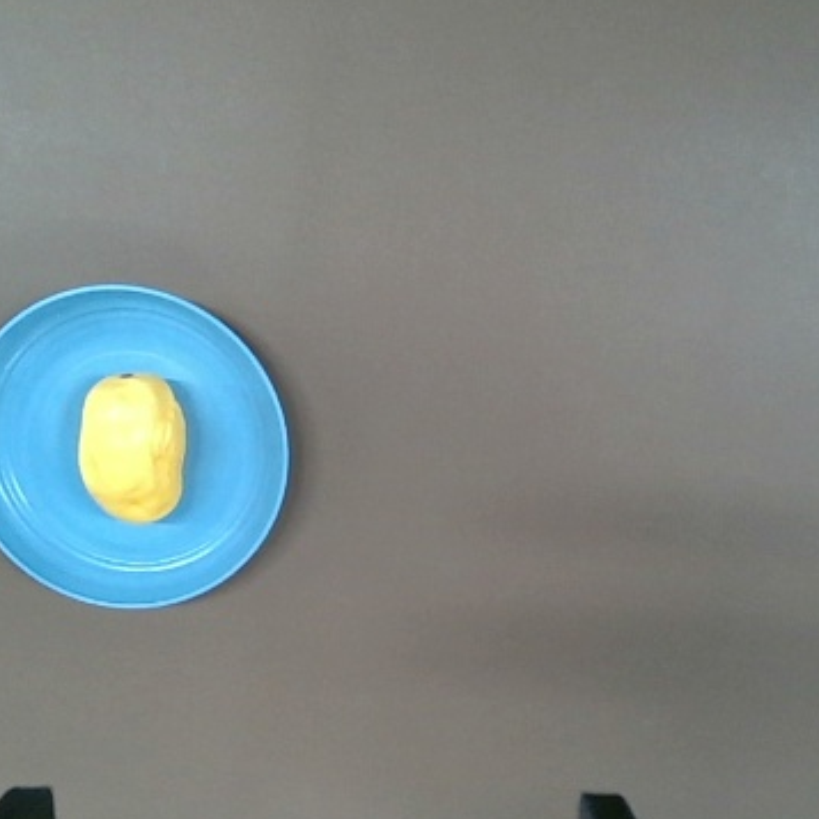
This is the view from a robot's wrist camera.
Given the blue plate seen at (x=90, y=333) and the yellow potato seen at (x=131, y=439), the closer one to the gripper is the yellow potato.
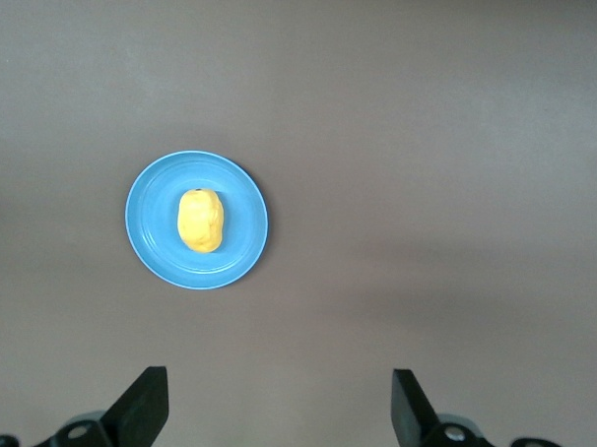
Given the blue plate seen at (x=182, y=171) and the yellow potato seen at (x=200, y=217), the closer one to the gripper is the yellow potato.
